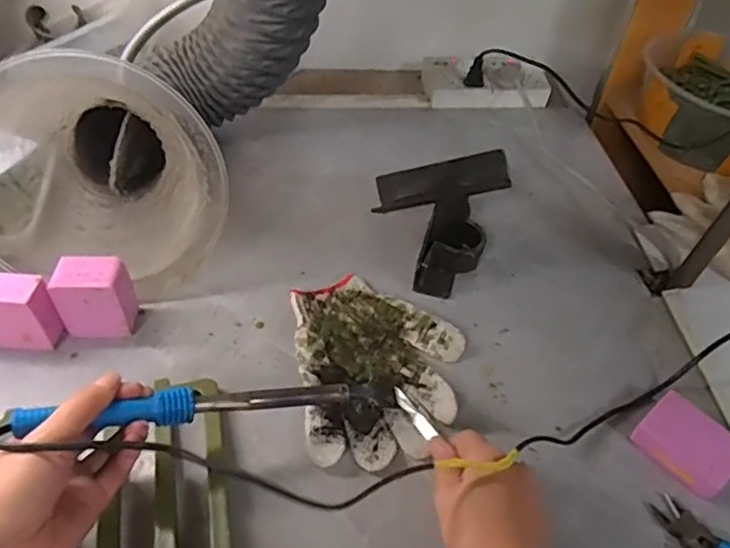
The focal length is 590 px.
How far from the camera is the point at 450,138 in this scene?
30.93 inches

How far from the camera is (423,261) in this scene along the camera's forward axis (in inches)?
23.13

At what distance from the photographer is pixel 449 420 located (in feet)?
1.62

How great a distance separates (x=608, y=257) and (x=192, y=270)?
0.44m

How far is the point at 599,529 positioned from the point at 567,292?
0.814 ft

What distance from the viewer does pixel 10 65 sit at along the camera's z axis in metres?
0.46

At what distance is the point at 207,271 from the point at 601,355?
1.304ft

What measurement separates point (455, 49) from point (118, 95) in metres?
0.55

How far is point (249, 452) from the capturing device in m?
0.48

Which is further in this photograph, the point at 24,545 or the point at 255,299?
the point at 255,299

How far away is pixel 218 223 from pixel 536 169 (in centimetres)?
40.2

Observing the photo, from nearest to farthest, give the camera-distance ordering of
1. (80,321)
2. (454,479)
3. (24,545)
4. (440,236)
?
(24,545) → (454,479) → (80,321) → (440,236)

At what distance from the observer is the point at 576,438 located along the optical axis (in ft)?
1.61

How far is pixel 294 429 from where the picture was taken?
496mm

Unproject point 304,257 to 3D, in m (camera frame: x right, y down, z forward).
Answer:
(-0.065, -0.017, 0.635)

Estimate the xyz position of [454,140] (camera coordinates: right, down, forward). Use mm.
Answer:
(118, -176, 781)

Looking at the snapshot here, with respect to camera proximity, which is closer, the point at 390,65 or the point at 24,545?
the point at 24,545

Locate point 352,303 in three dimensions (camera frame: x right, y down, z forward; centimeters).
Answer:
(-1.2, 2.8, 57.7)

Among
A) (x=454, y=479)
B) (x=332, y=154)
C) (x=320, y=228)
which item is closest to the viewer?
(x=454, y=479)

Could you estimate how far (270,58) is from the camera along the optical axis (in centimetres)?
64.2

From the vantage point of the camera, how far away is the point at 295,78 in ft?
2.92

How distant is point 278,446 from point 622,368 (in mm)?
324

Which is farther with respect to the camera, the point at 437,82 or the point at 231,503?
the point at 437,82
